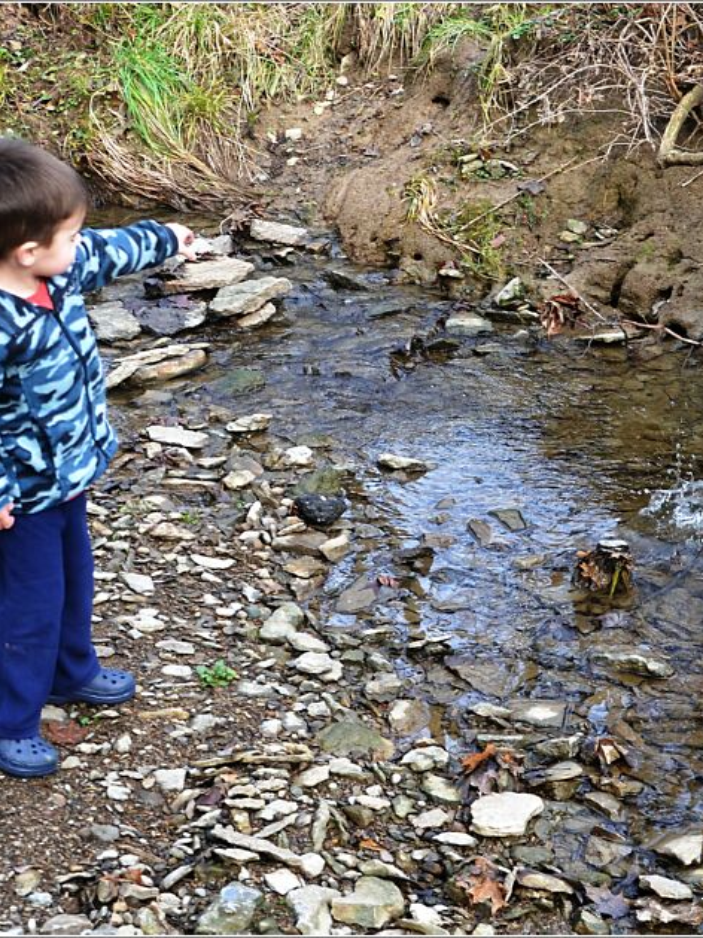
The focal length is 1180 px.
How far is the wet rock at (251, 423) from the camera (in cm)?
596.9
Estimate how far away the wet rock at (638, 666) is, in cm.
435.9
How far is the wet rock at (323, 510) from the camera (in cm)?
526.6
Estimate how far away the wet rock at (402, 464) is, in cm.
571.9
